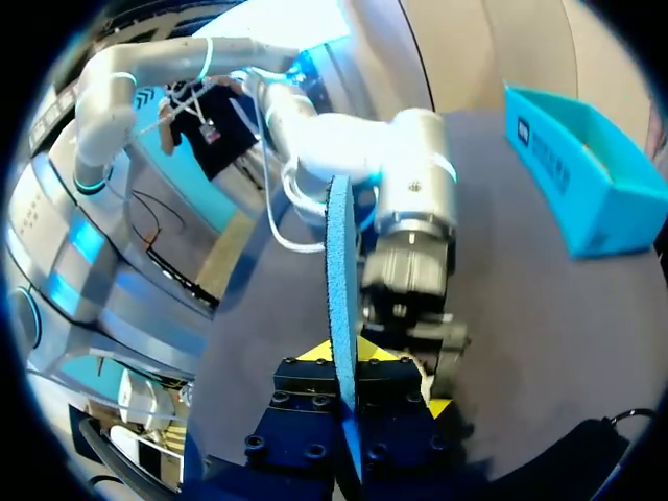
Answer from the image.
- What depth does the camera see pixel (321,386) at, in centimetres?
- 7.4 centimetres
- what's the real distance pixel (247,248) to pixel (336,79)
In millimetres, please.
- 1825 millimetres
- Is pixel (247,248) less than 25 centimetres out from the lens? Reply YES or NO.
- NO
